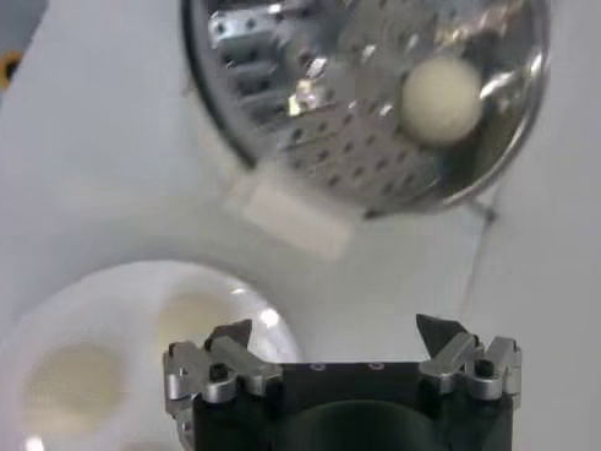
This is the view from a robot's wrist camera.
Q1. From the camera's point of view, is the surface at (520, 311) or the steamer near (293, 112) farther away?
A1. The surface at (520, 311).

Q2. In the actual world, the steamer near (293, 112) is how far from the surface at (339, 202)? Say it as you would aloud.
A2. Four inches.

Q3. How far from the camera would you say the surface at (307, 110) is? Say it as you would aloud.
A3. Thirteen inches.

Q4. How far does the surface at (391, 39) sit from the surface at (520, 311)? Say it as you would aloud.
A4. Fourteen inches.

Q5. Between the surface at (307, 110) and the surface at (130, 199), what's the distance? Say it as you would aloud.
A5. Nine inches.

